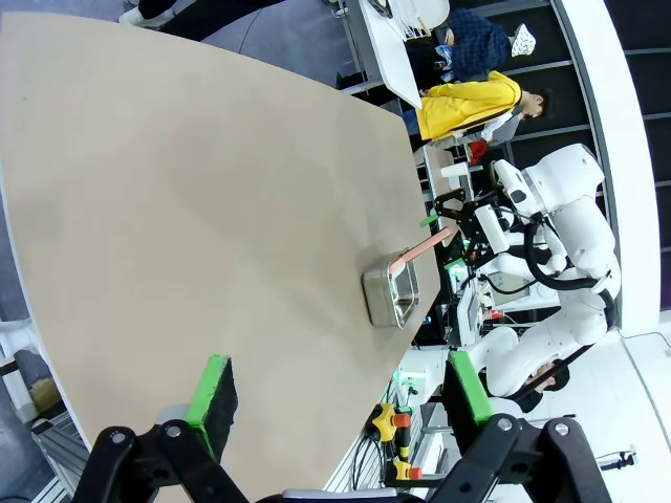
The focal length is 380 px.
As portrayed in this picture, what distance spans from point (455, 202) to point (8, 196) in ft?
2.196

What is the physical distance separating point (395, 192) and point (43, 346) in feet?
2.846

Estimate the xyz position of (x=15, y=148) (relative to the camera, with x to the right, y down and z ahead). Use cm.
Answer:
(-22.5, -7.7, 19.3)

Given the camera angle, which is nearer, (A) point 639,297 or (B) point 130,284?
(B) point 130,284

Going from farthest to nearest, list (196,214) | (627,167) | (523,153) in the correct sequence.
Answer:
(523,153) → (627,167) → (196,214)

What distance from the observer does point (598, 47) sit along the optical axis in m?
3.033

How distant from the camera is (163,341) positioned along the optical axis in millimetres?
296

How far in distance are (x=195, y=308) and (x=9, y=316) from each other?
90.9cm

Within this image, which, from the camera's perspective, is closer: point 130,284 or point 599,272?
point 130,284

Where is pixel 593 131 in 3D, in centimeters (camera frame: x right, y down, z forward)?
(292.5, -142.0, 343.6)

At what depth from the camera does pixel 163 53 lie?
12.91 inches

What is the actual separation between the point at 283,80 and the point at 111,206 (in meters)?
0.369

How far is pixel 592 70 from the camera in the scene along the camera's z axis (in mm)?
3150

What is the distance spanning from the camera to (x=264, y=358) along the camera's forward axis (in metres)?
0.413

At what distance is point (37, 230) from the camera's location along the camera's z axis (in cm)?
20.8

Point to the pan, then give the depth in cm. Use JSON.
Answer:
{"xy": [390, 298], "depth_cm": 65.2}

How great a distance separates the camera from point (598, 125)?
333.1 cm

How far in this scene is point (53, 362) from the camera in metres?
0.205
